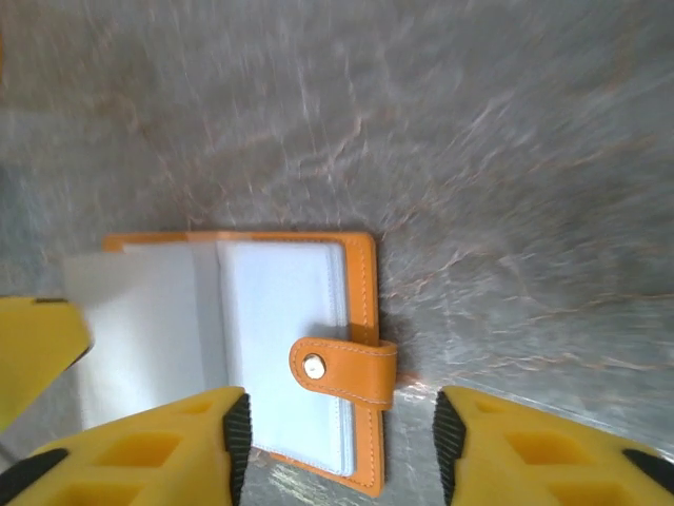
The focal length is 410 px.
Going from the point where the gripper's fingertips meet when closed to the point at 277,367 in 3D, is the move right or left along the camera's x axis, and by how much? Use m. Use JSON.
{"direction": "left", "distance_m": 0.027}

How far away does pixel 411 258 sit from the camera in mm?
146

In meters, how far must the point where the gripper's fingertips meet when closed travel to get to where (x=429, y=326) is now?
0.061

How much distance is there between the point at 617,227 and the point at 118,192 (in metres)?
0.244

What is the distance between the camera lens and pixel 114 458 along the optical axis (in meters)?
0.066

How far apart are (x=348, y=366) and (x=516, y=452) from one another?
0.089m

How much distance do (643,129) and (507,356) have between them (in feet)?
0.247

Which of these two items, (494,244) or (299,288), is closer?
(494,244)

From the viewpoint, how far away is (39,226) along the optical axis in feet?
0.985

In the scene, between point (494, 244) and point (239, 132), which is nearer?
point (494, 244)

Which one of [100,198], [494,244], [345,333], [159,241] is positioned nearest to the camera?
[494,244]

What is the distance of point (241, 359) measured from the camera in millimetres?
184

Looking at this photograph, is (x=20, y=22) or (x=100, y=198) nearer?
(x=100, y=198)

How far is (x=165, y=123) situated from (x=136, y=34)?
5.1 centimetres

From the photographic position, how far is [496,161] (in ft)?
0.414

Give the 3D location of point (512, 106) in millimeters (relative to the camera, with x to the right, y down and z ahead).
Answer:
(51, -42, 122)

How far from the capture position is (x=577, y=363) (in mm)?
121

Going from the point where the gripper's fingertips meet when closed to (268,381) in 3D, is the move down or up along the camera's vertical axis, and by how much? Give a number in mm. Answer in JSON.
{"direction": "down", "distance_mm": 21}

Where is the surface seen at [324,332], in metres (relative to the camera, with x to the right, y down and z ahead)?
(-0.006, 0.032, 0.157)

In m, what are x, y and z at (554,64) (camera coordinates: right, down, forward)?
(0.060, -0.052, 0.115)

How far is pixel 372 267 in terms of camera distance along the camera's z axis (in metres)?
0.148

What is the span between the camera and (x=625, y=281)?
0.112 meters

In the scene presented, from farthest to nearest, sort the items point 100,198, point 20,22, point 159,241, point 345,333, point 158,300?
point 20,22, point 100,198, point 159,241, point 158,300, point 345,333

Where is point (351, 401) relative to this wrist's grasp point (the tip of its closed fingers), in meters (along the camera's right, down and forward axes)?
(0.003, 0.020, 0.056)

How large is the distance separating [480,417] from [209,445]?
4.7 cm

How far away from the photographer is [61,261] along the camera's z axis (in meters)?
0.289

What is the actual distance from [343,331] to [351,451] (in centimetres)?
4.8
